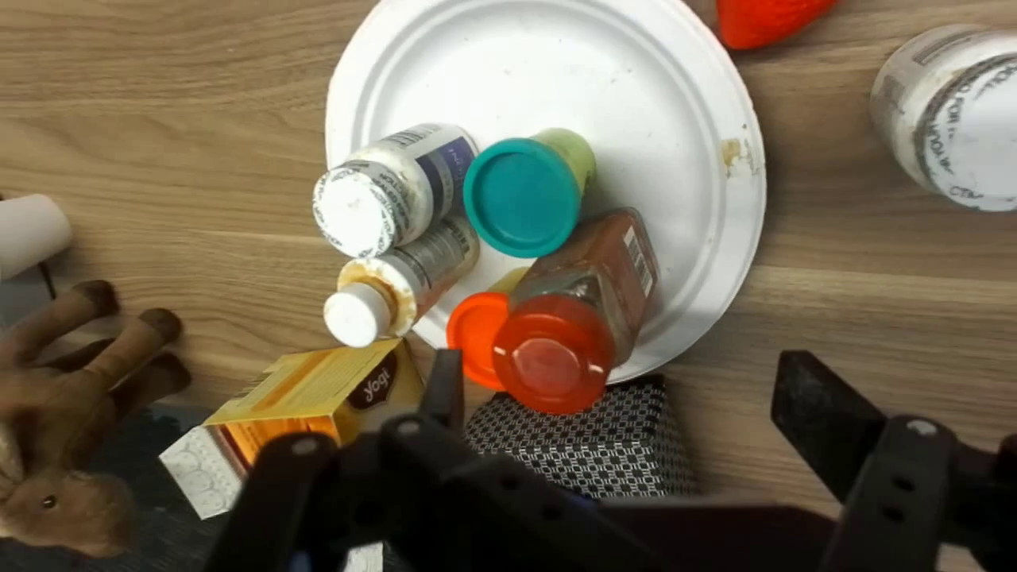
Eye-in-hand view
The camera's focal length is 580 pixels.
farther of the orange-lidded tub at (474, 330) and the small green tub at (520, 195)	The orange-lidded tub.
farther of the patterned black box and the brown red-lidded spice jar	The patterned black box.
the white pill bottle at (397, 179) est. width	0.04 m.
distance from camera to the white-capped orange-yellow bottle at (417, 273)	0.26 m.
